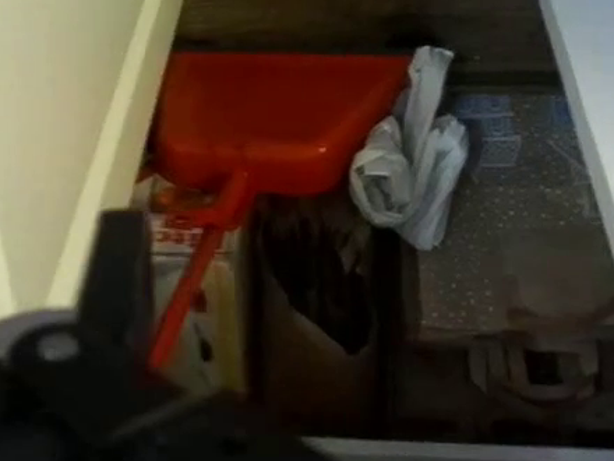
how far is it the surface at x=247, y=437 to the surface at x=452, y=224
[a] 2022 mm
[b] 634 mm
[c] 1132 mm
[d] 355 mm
c
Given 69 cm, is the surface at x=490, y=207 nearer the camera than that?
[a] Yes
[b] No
b
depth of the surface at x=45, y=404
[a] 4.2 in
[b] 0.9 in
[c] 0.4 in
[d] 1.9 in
a
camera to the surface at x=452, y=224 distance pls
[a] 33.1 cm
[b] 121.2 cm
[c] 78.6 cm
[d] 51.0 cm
b
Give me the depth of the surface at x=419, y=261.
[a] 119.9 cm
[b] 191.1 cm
a
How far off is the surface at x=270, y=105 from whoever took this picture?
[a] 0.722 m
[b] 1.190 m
b
